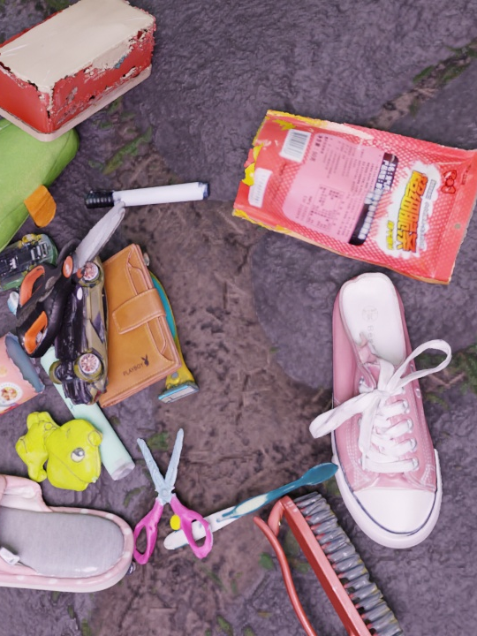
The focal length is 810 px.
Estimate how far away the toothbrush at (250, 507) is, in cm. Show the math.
Edge pixels: (164, 540), (336, 465)
Actual span across the view ≈ 16.6 cm
Span in pixels = √((336 − 164)² + (540 − 465)²) = 188 px
Distance from the camera = focal length × actual span / span in pixels = 810 × 16.6 / 188 = 71.5 cm
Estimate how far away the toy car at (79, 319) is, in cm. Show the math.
Edge pixels: (75, 252), (75, 403)
Actual span across the view ≈ 14.2 cm
Span in pixels = 403 − 252 = 151 px
Distance from the camera = focal length × actual span / span in pixels = 810 × 14.2 / 151 = 76.2 cm
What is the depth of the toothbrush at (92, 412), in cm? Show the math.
Edge pixels: (11, 292), (126, 476)
Actual span across the view ≈ 21.7 cm
Span in pixels = √((126 − 11)² + (476 − 292)²) = 217 px
Distance from the camera = focal length × actual span / span in pixels = 810 × 21.7 / 217 = 81.0 cm
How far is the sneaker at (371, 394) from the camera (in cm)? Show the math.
Edge pixels: (389, 278), (369, 538)
Actual span across the view ≈ 22.2 cm
Span in pixels = √((389 − 369)² + (538 − 278)²) = 261 px
Distance from the camera = focal length × actual span / span in pixels = 810 × 22.2 / 261 = 68.9 cm
